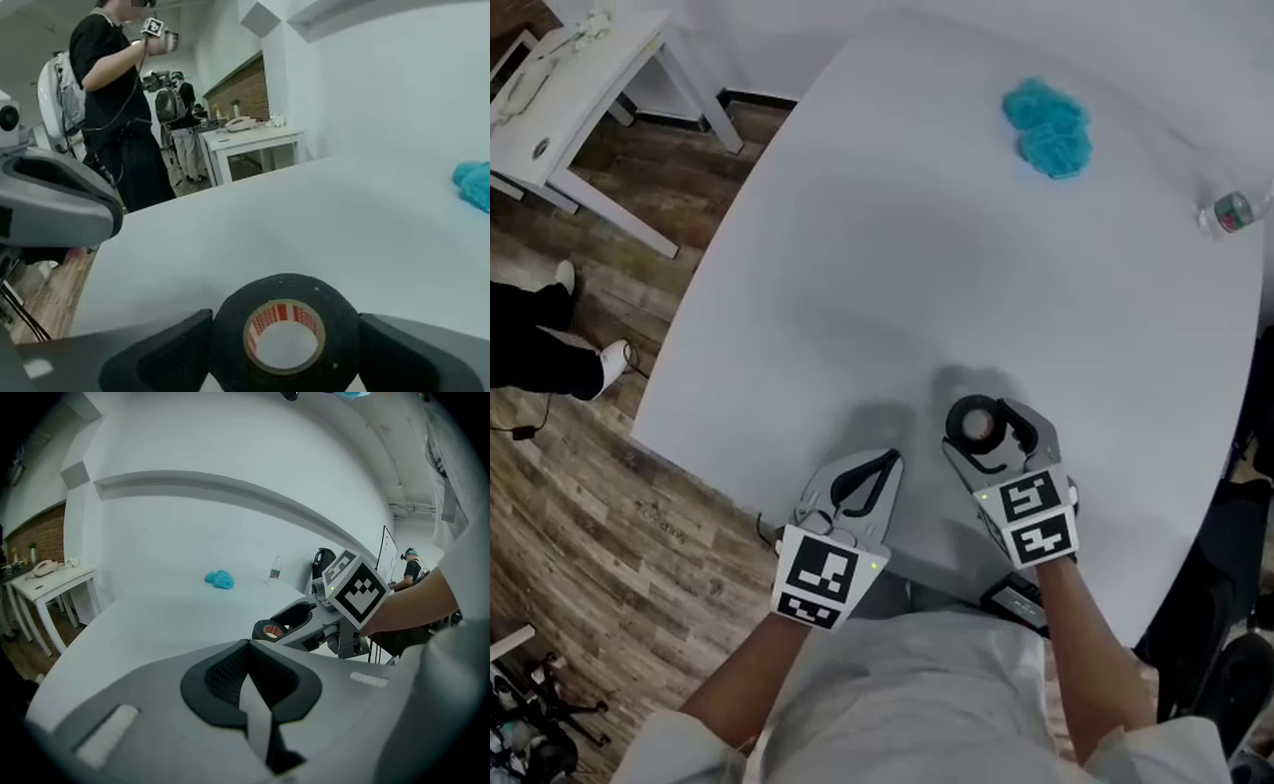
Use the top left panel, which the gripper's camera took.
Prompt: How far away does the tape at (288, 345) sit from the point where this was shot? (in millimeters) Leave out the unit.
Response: 156

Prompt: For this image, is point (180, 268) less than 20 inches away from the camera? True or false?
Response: true

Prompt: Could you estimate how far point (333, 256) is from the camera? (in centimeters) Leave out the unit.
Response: 24

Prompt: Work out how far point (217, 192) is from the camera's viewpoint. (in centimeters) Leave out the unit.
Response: 51

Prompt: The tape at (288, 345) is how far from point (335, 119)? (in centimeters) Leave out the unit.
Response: 131

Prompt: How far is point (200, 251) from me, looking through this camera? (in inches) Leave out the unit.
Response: 12

